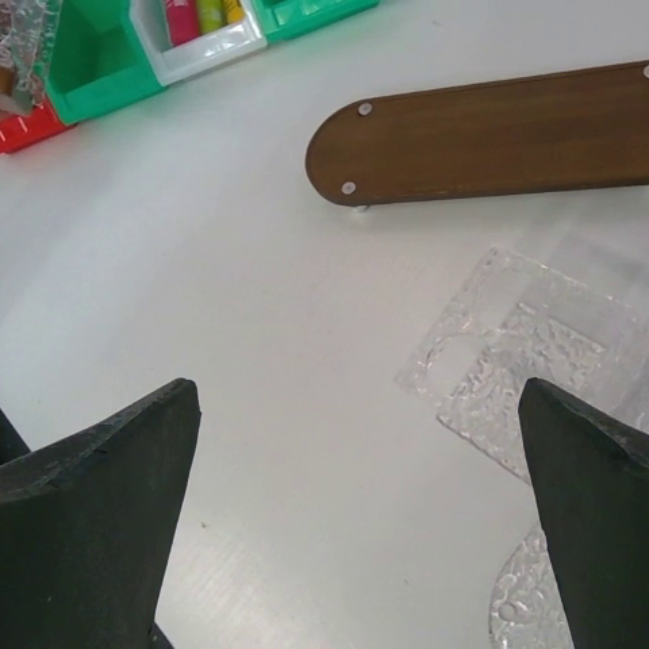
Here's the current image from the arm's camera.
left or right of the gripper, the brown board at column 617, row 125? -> right
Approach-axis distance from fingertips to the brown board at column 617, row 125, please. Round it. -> roughly 11 in
